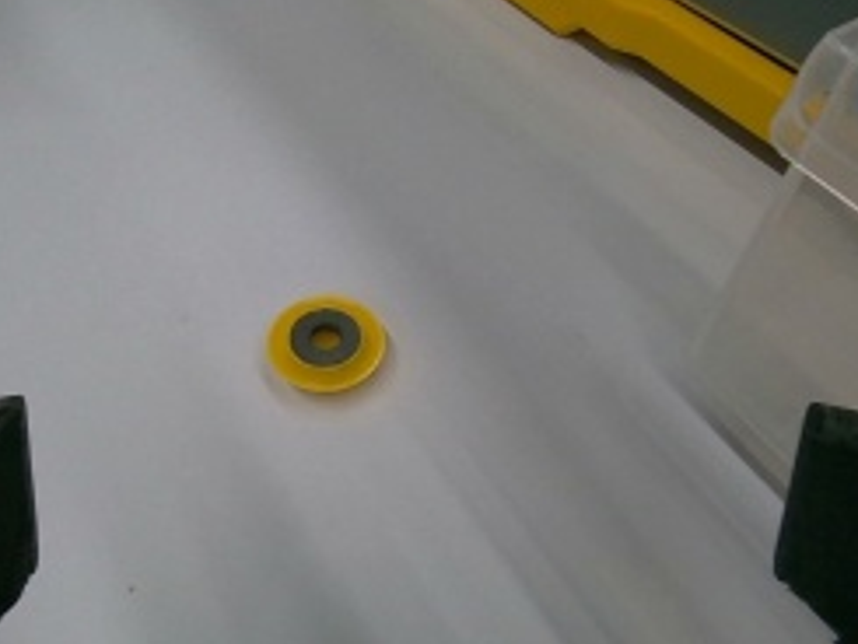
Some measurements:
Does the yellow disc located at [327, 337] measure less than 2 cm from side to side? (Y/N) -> N.
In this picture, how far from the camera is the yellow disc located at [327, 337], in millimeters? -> Close to 196 mm.
